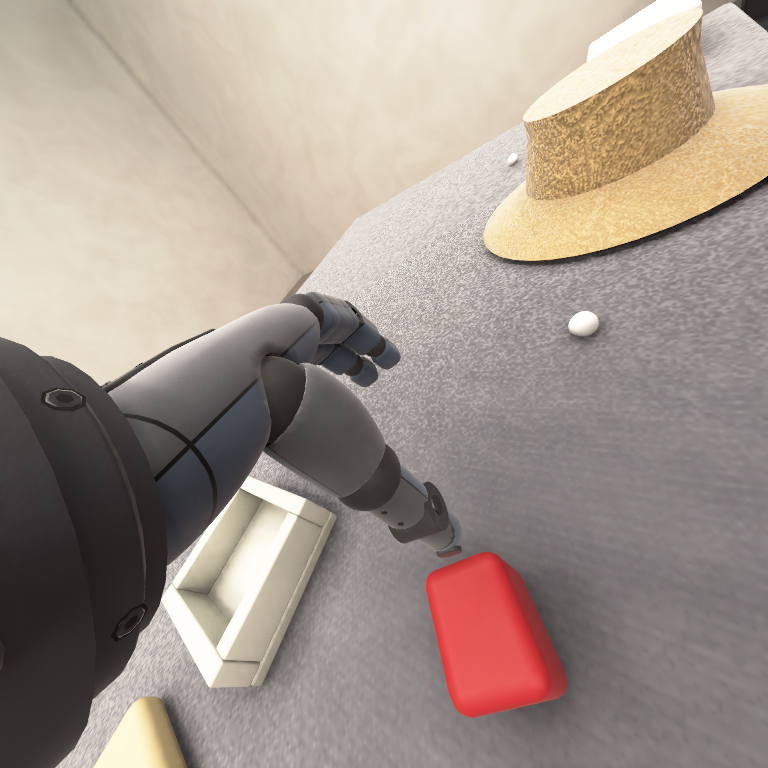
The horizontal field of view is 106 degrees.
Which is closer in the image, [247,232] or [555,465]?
[555,465]

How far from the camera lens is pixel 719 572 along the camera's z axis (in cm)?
13.8

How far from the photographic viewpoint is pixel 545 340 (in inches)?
10.95

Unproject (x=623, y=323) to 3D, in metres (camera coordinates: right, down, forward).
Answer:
(0.204, -0.051, 0.245)

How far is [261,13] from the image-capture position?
2.35 metres

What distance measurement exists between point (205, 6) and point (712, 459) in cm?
433.3

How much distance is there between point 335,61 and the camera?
241.9cm

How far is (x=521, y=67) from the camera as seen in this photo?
206.0 cm

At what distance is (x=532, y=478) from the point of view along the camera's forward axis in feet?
0.68

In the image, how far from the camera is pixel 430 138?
8.513 feet

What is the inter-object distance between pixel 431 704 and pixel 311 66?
3820mm

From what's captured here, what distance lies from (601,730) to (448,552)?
4.62 inches

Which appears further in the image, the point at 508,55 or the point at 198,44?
the point at 198,44

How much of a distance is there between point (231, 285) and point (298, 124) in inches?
78.87

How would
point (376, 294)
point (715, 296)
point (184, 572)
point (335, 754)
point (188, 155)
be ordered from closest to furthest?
point (335, 754) < point (715, 296) < point (184, 572) < point (376, 294) < point (188, 155)

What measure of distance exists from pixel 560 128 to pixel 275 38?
141.46 inches

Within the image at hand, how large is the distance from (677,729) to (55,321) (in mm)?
4137

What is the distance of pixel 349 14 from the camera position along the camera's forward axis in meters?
2.17

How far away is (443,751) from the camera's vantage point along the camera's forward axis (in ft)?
0.49

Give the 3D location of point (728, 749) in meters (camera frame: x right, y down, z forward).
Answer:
(0.133, 0.141, 0.111)

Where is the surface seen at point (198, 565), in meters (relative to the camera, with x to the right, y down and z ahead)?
(-0.187, 0.183, 0.290)

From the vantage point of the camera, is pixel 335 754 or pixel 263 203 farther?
pixel 263 203

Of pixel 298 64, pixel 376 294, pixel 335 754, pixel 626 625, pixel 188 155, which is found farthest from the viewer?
pixel 188 155
